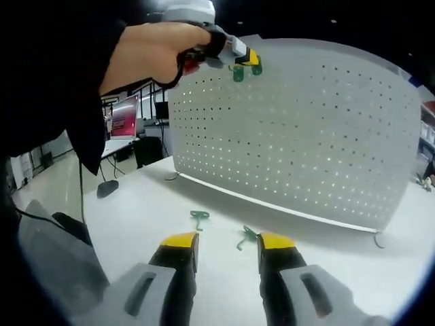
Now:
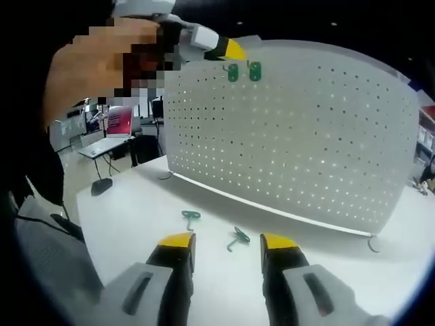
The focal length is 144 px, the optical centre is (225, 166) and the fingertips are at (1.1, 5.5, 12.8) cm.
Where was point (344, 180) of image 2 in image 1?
[349, 177]
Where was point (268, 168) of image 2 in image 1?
[275, 166]
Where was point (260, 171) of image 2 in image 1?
[267, 170]
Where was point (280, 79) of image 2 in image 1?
[285, 78]
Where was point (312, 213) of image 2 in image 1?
[319, 210]
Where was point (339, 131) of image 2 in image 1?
[344, 129]
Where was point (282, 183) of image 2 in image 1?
[289, 181]
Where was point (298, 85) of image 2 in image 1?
[303, 85]
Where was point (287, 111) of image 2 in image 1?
[293, 110]
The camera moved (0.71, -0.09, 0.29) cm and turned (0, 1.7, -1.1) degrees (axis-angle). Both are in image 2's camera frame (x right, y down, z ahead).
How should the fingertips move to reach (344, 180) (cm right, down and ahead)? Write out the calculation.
In image 1: (349, 177)
Lens distortion: too large to triangulate
Depth ~ 21.5 cm
Right of the camera ~ 23.7 cm
Down from the camera ~ 2.8 cm
Offset = (right, down, depth) - fingertips = (23.7, 2.8, 21.5) - (1.1, 5.5, 12.8) = (22.6, -2.7, 8.7) cm
If I closed now, would that point be between the fingertips? no
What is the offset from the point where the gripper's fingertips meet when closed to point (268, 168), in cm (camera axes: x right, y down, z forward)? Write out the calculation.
In image 1: (275, 166)
Lens distortion: small
Corrected for the turn = (275, 166) rotated by (0, -1.7, 1.1) degrees = (270, 167)
Parallax in x = 270 - 268 = 2 px, too small to triangulate
Depth ~ 30.2 cm
Right of the camera ~ 9.2 cm
Down from the camera ~ 0.4 cm
Offset = (right, down, depth) - fingertips = (9.2, 0.4, 30.2) - (1.1, 5.5, 12.8) = (8.1, -5.1, 17.4) cm
If I closed now, would that point be between the fingertips? no
